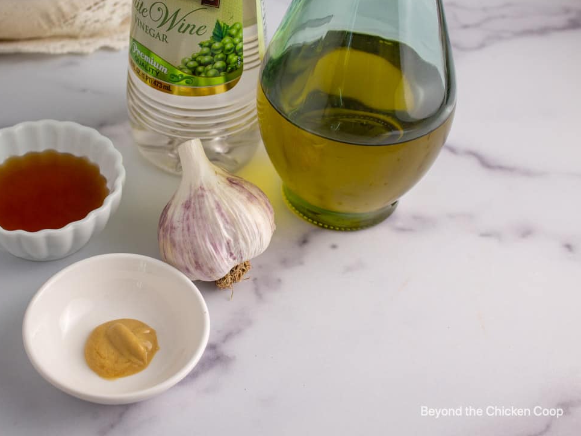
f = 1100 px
Tell me the distance between the camera and the small white dish at pixel (111,302). [mm]
521 millimetres

Roughly how long would you say the glass bottle base at pixel (335,216) is? [mm]
51 millimetres

Grasp planning: width of the small white dish at pixel (111,302)? [mm]
86 millimetres

Let's figure out how wide the garlic bulb at pixel (214,221) is. [mm]
55 millimetres

